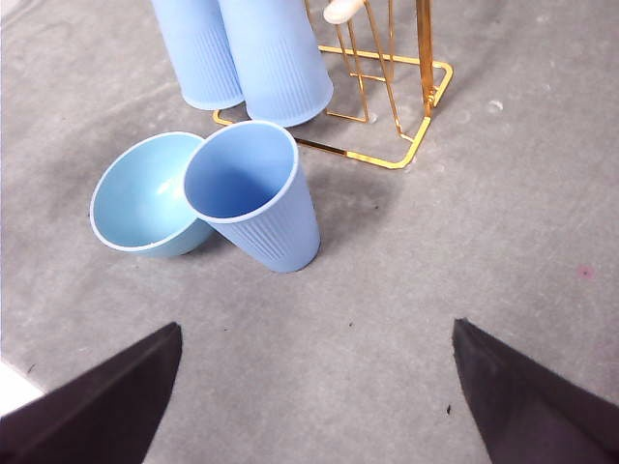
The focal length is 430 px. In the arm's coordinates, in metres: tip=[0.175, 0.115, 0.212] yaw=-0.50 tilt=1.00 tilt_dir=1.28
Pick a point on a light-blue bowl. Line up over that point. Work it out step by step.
Light-blue bowl: at (140, 212)
Going straight down, the gripper lands at: (411, 441)
Gap right in the image ≈ -0.223 m
Gap up in the image ≈ 0.198 m
Image right, in the arm's axes = (cos(yaw), sin(yaw)) = (cos(-0.50), sin(-0.50)) = (0.878, -0.479)
Image up, in the arm's axes = (-sin(yaw), cos(yaw)) = (0.479, 0.878)
Move = gap right × image right + gap up × image up = -0.223 × (0.878, -0.479) + 0.198 × (0.479, 0.878) = (-0.101, 0.281) m
New position = tip + move = (0.175, 0.115) + (-0.101, 0.281) = (0.074, 0.396) m
Length of the move = √((-0.101)² + 0.281²) = 0.299 m
Lined up already (within 0.02 m)? 0.299 ≥ 0.02, so no
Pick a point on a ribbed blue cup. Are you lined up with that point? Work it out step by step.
Ribbed blue cup: at (246, 186)
Going straight down, the gripper lands at: (411, 441)
Gap right in the image ≈ -0.098 m
Gap up in the image ≈ 0.175 m
Image right, in the arm's axes = (cos(yaw), sin(yaw)) = (cos(-0.50), sin(-0.50)) = (0.878, -0.479)
Image up, in the arm's axes = (-sin(yaw), cos(yaw)) = (0.479, 0.878)
Move = gap right × image right + gap up × image up = -0.098 × (0.878, -0.479) + 0.175 × (0.479, 0.878) = (-0.002, 0.201) m
New position = tip + move = (0.175, 0.115) + (-0.002, 0.201) = (0.173, 0.316) m
Length of the move = √((-0.002)² + 0.201²) = 0.201 m
Lined up (within 0.02 m)? 0.201 ≥ 0.02, so no
